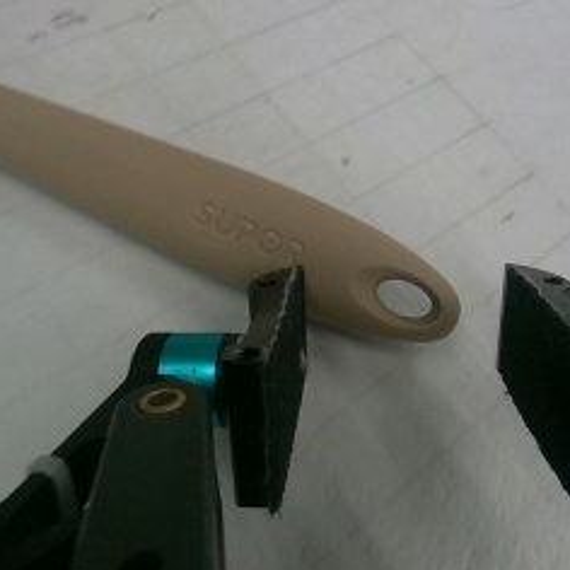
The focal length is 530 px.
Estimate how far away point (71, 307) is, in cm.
10.8
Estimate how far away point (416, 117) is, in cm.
14.4
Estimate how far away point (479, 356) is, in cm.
11.9
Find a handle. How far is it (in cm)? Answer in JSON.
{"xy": [216, 216], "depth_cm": 9.4}
